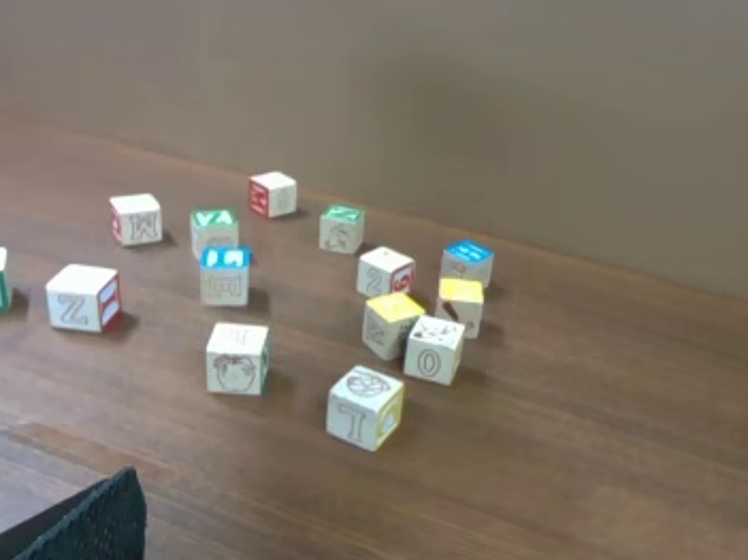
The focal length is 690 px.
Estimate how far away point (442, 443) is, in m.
0.379
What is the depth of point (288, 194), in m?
0.612
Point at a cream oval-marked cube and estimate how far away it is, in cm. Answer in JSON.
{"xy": [365, 409], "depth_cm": 35.6}
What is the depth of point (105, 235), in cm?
53.8
